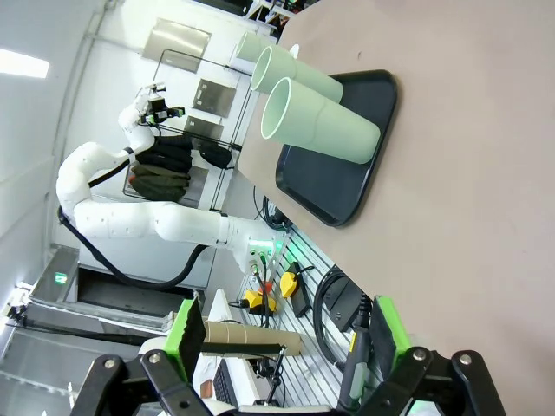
Query: Tell me the coordinates of the cup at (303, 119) in the camera's frame of reference, where the axes are x right, y down, z forward, in mm.
Result: (32, -123, 375)
